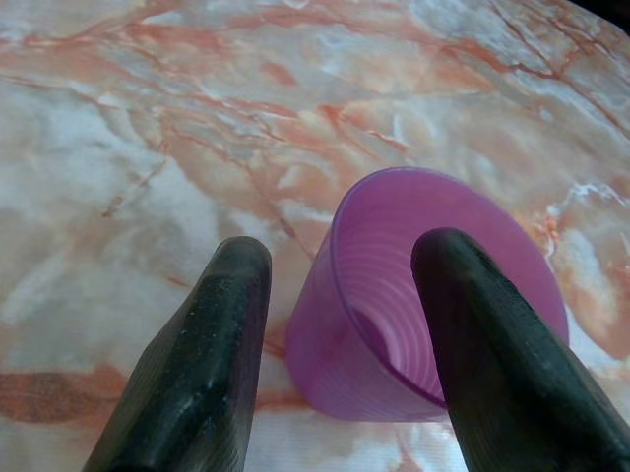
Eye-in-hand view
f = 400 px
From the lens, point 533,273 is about 131 millimeters away.
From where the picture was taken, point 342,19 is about 348 millimeters away.
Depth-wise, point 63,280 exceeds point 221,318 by 87 millimeters.
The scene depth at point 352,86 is 296 millimeters.
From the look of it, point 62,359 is 140 millimeters from the camera.
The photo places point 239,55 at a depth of 268 millimeters.
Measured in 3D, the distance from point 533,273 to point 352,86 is 212 millimeters.
